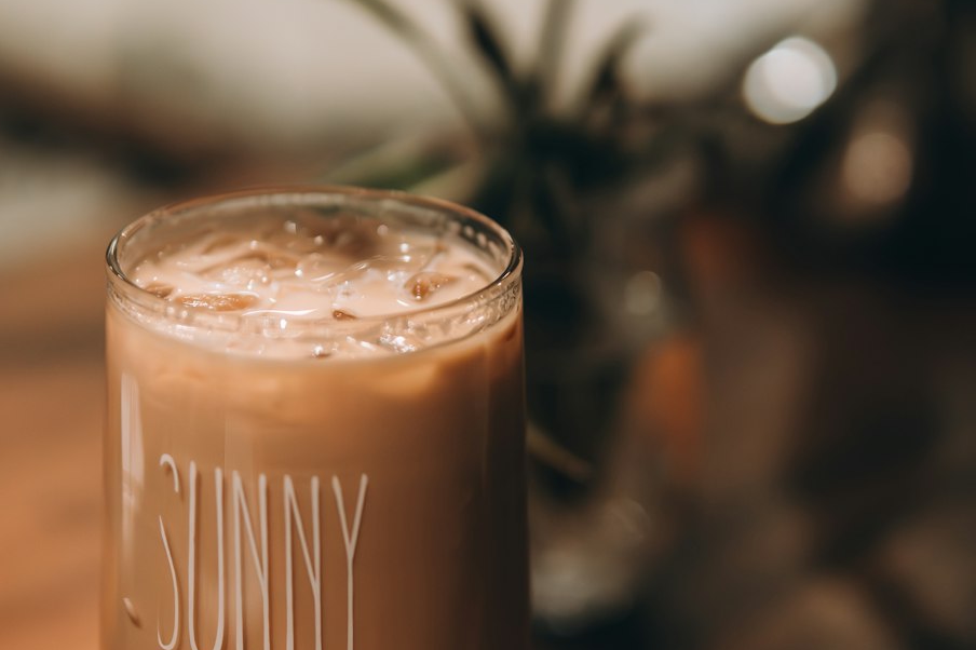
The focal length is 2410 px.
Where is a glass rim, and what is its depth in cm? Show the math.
Location: (313, 324)
Edges: (106, 262), (519, 259)
Apparent span = sqrt((519 - 106)^2 + (262 - 259)^2) = 413 px
Real span ≈ 7.1 cm
Distance from the camera = focal length * real span / apparent span = 2410 * 7.1 / 413 = 41.4 cm
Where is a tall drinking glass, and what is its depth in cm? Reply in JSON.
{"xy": [313, 644], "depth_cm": 40.1}
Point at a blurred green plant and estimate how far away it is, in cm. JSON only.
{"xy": [528, 97], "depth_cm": 54.7}
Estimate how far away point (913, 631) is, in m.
0.597
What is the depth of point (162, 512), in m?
0.409
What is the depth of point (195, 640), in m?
0.407
